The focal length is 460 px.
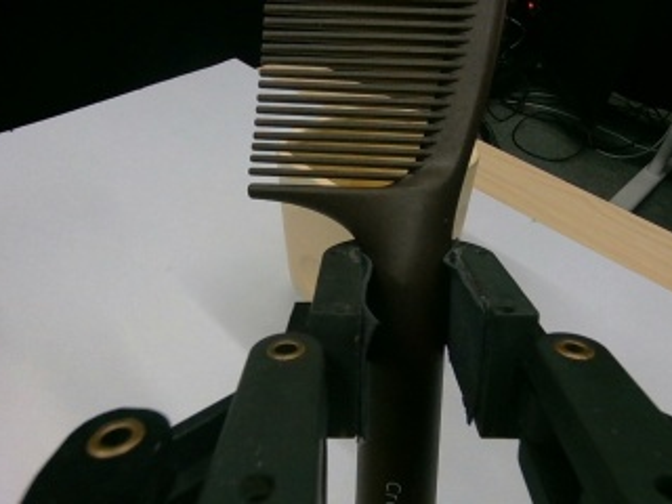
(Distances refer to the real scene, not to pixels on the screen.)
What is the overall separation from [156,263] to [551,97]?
1830 millimetres

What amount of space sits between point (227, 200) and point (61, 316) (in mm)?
139

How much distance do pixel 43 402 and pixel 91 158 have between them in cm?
23.0

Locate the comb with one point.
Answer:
[395, 127]

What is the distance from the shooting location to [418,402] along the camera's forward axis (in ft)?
0.29

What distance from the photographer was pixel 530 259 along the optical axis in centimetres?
32.0

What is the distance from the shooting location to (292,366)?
6.6 centimetres

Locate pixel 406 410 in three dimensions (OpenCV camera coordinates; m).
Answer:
(0.014, 0.031, 0.089)

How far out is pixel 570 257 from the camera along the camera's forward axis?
32.1 centimetres

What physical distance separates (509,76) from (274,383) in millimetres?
2017

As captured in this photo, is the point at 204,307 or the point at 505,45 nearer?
the point at 204,307

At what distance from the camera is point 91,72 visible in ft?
2.80

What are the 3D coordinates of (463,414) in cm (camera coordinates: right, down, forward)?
(6.9, 8.8, 24.1)

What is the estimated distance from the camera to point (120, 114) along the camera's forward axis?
0.46m

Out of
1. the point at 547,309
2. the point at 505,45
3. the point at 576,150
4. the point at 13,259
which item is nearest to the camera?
the point at 547,309

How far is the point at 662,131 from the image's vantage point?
5.123 ft

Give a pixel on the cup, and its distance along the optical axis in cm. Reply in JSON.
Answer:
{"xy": [299, 246], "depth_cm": 25.3}

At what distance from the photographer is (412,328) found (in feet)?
0.29

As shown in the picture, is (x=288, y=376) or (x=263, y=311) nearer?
(x=288, y=376)
